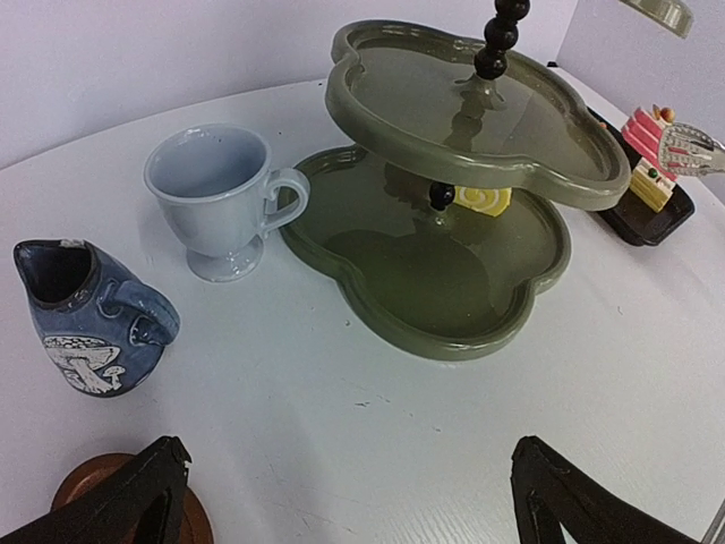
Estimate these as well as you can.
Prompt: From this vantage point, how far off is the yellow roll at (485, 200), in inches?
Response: 13.9 in

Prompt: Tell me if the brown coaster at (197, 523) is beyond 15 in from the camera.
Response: No

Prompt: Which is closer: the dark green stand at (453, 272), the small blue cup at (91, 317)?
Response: The small blue cup

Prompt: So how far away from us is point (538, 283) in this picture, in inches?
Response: 12.1 in

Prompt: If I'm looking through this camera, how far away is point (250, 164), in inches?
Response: 10.4 in

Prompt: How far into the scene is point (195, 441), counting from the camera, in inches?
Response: 8.4 in

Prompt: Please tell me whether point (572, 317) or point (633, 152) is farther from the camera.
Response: Point (633, 152)

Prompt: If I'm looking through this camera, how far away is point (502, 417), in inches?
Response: 9.6 in

